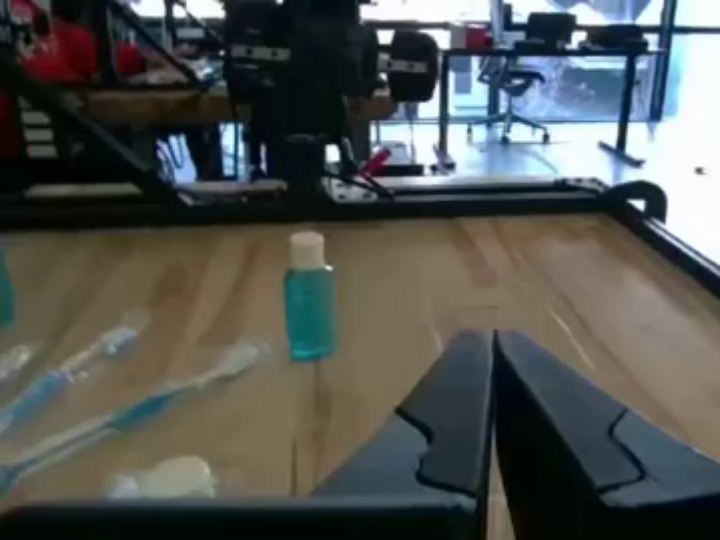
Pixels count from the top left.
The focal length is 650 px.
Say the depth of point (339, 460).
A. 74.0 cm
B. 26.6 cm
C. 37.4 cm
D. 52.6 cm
C
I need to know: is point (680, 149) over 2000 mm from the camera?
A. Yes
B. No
A
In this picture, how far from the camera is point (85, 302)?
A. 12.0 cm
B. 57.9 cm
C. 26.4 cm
B
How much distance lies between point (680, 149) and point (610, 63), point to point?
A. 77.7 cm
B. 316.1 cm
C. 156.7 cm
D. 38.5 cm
A
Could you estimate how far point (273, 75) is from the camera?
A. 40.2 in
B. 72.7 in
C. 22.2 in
C
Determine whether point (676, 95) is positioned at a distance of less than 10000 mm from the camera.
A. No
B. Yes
B
